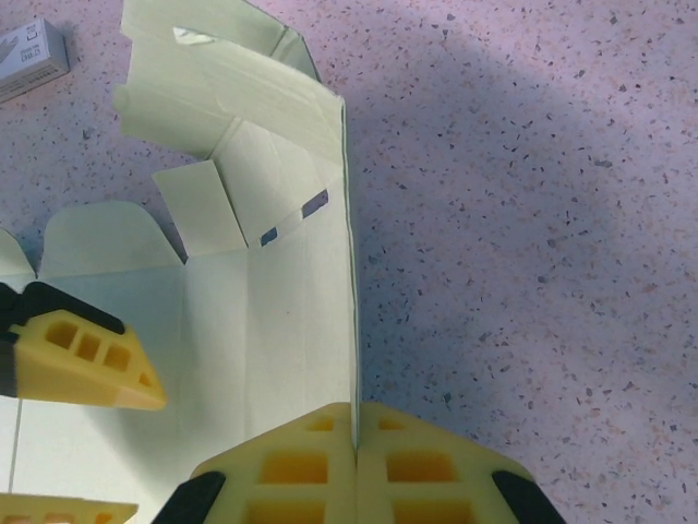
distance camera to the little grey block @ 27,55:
26 centimeters
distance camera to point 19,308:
15 centimeters
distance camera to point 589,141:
20 centimeters
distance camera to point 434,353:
19 centimeters
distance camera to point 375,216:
21 centimeters
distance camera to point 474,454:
7 centimeters
